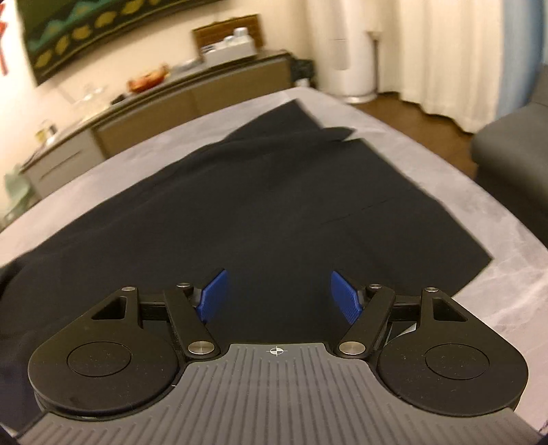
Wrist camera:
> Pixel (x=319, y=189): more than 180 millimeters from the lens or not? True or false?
True
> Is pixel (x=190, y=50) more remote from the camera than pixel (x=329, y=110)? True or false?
True
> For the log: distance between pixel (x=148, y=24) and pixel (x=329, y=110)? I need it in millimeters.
1433 millimeters
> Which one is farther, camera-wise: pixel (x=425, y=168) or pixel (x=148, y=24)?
Pixel (x=148, y=24)
